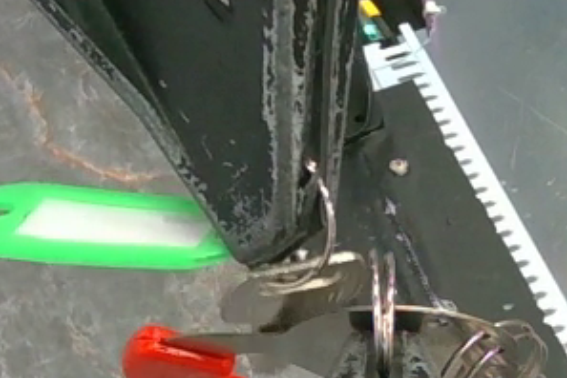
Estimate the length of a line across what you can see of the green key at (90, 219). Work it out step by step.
Real size: about 1.2 cm
Endpoints: (86, 264), (93, 190)
Size in the image = sqrt((93 - 86)^2 + (264 - 190)^2) = 74 px
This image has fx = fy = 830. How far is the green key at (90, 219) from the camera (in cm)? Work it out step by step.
Depth = focal length * real size / size in the image = 830 * 1.2 / 74 = 13.5 cm
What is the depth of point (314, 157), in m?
0.12
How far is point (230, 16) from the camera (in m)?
0.11
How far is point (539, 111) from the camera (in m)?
0.52
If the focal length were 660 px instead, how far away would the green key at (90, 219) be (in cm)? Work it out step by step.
Depth = focal length * real size / size in the image = 660 * 1.2 / 74 = 10.7 cm
